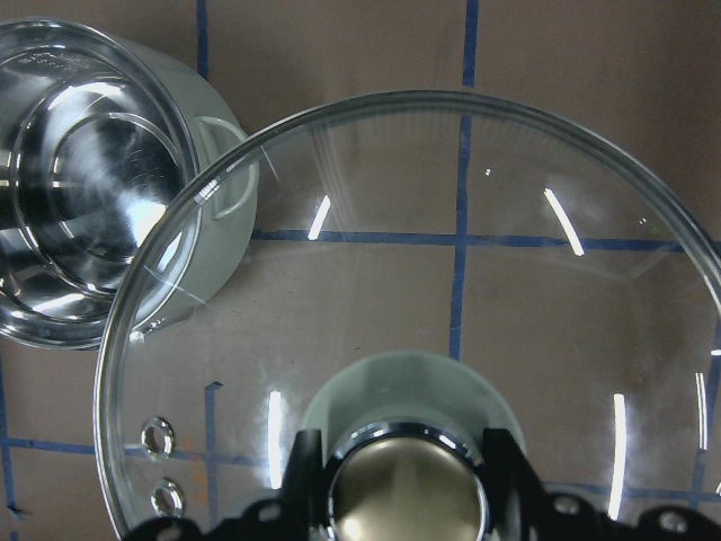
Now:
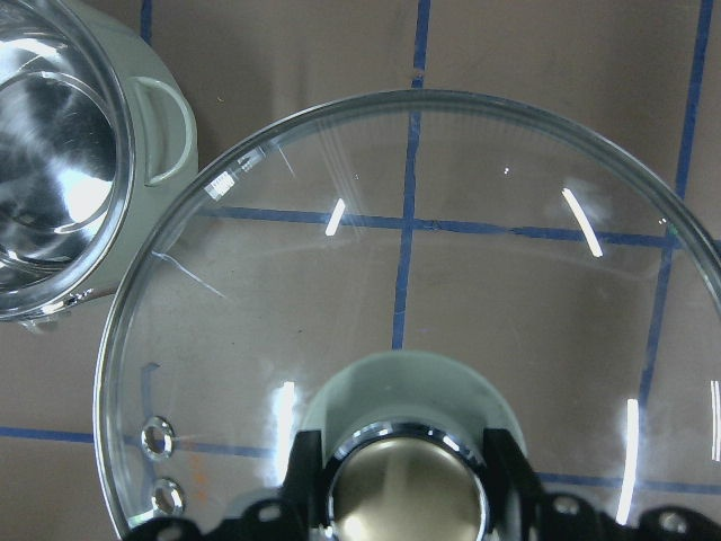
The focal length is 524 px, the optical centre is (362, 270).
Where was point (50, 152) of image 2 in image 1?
[119, 188]
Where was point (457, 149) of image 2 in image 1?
[510, 164]
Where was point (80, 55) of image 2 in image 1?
[144, 96]
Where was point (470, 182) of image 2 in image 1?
[523, 195]
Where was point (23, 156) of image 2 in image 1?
[94, 192]
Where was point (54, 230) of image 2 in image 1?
[125, 260]
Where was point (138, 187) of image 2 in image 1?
[205, 221]
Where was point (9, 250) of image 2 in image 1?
[88, 283]
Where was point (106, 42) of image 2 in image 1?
[171, 85]
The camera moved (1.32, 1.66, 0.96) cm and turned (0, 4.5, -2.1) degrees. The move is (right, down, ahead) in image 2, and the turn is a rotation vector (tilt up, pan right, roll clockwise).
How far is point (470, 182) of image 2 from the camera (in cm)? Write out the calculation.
Same point in image 1: (523, 195)
Lens distortion: small
Corrected for the turn = (523, 195) rotated by (0, -4.5, 2.1) degrees = (482, 202)
Parallax in y = 202 - 182 = 20 px
Pixels from centre = 202 - 270 = -68 px
Depth = (focal length × move down - pixels from centre × move ahead) / parallax = (524 × 1.66 - (-68) × 0.96) / 20 = (869.84 - (-65.28)) / 20 = 935.12 / 20 = 46.8 cm
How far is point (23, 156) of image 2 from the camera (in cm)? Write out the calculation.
Same point in image 1: (94, 192)
Lens distortion: small
Corrected for the turn = (94, 192) rotated by (0, -4.5, 2.1) degrees = (43, 178)
Parallax in y = 178 - 156 = 22 px
Pixels from centre = 178 - 270 = -92 px
Depth = (focal length × move down - pixels from centre × move ahead) / parallax = (524 × 1.66 - (-92) × 0.96) / 22 = (869.84 - (-88.32)) / 22 = 958.16 / 22 = 43.6 cm
